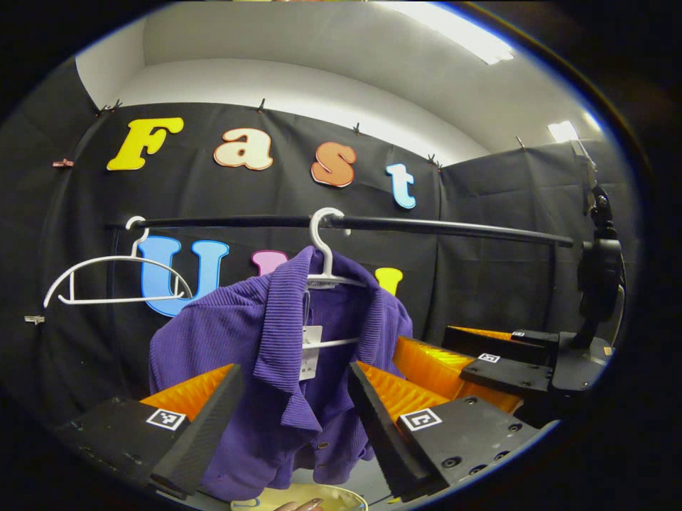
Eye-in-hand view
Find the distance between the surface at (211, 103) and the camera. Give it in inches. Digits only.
28.7
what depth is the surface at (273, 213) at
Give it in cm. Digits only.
79.5
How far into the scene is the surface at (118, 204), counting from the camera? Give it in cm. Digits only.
52.0
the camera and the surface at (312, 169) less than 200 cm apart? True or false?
true
